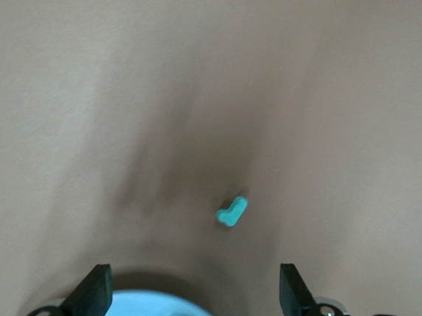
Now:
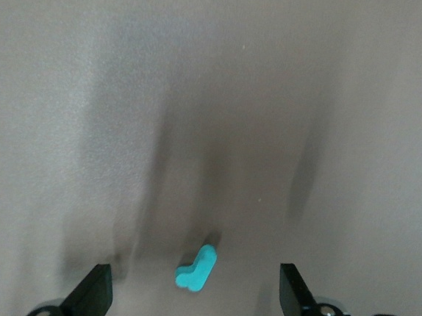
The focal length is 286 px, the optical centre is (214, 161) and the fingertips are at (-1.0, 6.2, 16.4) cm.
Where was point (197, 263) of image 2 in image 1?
[233, 207]
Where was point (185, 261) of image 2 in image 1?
[224, 205]
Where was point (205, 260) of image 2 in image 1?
[239, 205]
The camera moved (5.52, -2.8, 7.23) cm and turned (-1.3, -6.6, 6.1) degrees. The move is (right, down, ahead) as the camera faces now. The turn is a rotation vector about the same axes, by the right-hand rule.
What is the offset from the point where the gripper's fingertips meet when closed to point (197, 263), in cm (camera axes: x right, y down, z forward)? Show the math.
Match in image 1: (233, 207)
Lens distortion: small
Without the rotation = (233, 207) rotated by (1.3, 6.6, -6.1) degrees = (271, 197)
Shift in x = 271 - 197 = 74 px
Pixels from centre = 271 - 214 = 57 px
Depth = (focal length * move right - pixels from centre * move ahead) / shift = (286 * 5.52 - 57 * 7.23) / 74 = (1578.72 - 412.11) / 74 = 1166.61 / 74 = 15.8 cm
Right of the camera = (x - centre x) * depth / focal length = (197 - 214) * 15.8 / 286 = -0.9 cm
Down from the camera = (y - centre y) * depth / focal length = (263 - 161) * 15.8 / 286 = 5.6 cm
From the fingertips = (right, down, depth) - fingertips = (-0.9, 5.6, 15.8) - (-1.0, 6.2, 16.4) = (0.1, -0.6, -0.6) cm
Would closing now pinch that exact spot? yes
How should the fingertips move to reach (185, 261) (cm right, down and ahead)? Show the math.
Match in image 1: (224, 205)
Lens distortion: small
Without the rotation = (224, 205) rotated by (1.3, 6.6, -6.1) degrees = (261, 196)
Shift in x = 261 - 185 = 76 px
Pixels from centre = 261 - 214 = 47 px
Depth = (focal length * move right - pixels from centre * move ahead) / shift = (286 * 5.52 - 47 * 7.23) / 76 = (1578.72 - 339.81) / 76 = 1238.91 / 76 = 16.3 cm
Right of the camera = (x - centre x) * depth / focal length = (185 - 214) * 16.3 / 286 = -1.7 cm
Down from the camera = (y - centre y) * depth / focal length = (261 - 161) * 16.3 / 286 = 5.7 cm
From the fingertips = (right, down, depth) - fingertips = (-1.7, 5.7, 16.3) - (-1.0, 6.2, 16.4) = (-0.7, -0.5, -0.1) cm
Would closing now pinch that exact spot? yes
